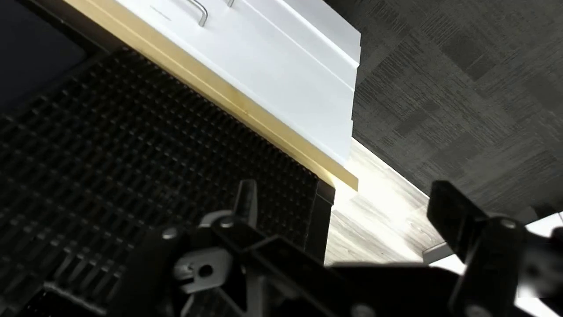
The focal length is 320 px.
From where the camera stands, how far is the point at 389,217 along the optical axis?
1827 mm

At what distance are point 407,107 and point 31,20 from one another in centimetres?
130.4

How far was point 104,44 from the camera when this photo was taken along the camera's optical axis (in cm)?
42.4

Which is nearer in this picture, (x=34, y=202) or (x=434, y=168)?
(x=34, y=202)

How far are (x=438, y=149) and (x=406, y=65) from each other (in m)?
0.445

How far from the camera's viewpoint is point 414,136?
1469 mm

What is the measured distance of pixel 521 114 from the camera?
51.62 inches

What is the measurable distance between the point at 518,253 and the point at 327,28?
0.945m

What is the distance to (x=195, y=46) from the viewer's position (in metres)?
0.498

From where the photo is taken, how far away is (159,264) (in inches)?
3.63

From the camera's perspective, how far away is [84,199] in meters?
0.272

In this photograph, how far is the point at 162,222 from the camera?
0.980 feet

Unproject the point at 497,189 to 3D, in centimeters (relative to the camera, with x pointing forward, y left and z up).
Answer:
(155.2, -102.8, -14.2)

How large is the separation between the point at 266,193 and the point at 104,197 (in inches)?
6.95

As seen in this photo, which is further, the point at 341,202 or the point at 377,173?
the point at 377,173

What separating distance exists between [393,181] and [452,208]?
1592mm

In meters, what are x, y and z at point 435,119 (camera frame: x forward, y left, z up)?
(1.395, -0.656, 0.175)

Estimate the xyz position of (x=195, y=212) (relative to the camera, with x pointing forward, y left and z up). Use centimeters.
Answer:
(32.6, 8.9, -5.4)

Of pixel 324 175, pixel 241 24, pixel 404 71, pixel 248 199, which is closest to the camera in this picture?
pixel 248 199

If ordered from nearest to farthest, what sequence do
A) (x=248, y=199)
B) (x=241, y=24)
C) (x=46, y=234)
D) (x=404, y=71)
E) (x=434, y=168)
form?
(x=248, y=199)
(x=46, y=234)
(x=241, y=24)
(x=404, y=71)
(x=434, y=168)

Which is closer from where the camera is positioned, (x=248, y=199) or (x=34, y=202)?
(x=248, y=199)

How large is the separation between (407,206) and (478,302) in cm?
179.6

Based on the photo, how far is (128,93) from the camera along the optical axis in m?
0.365
